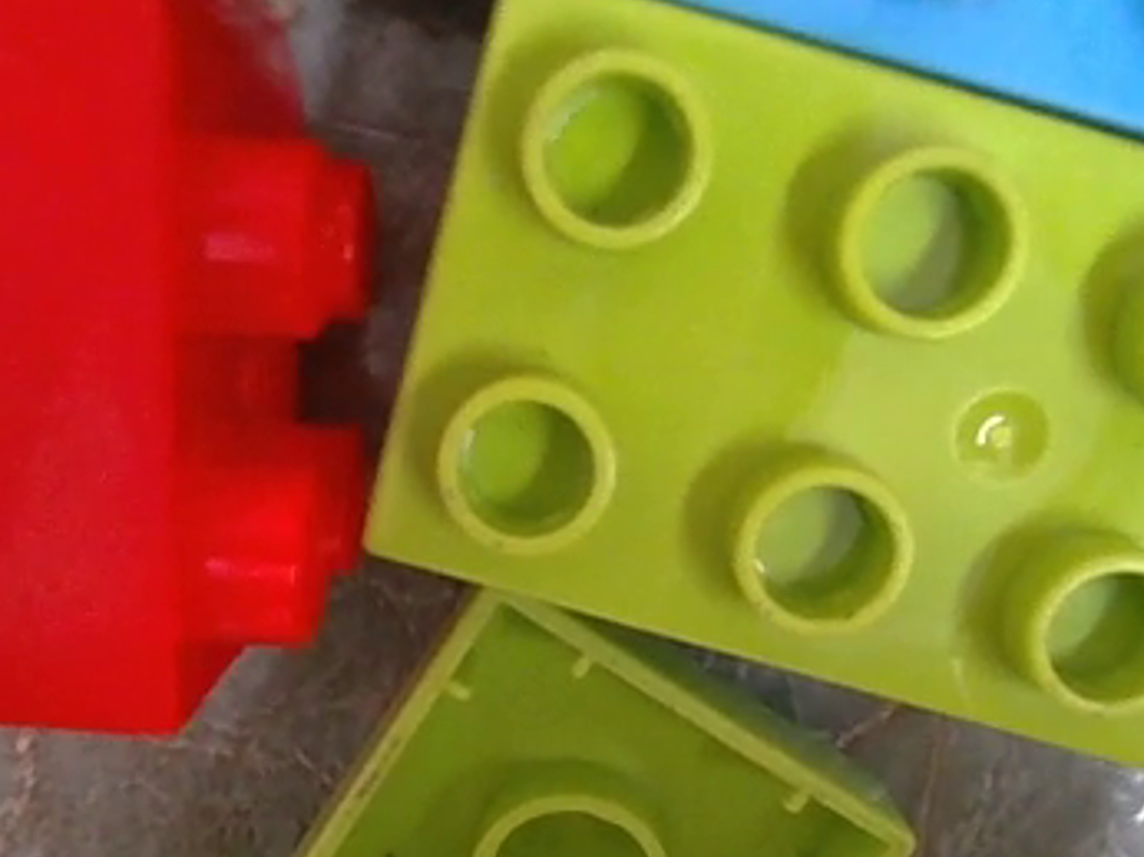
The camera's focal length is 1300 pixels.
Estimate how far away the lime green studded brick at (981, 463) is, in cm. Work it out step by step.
Physical size ~ 3.1 cm
Endpoints: (914, 704), (1075, 127)
Size in the image = sqrt((1075 - 914)**2 + (704 - 127)**2) = 599 px
Distance from the camera = focal length * physical size / size in the image = 1300 * 3.1 / 599 = 6.7 cm
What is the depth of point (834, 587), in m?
0.071
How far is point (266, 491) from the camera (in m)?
0.066
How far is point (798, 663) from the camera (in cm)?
7.3
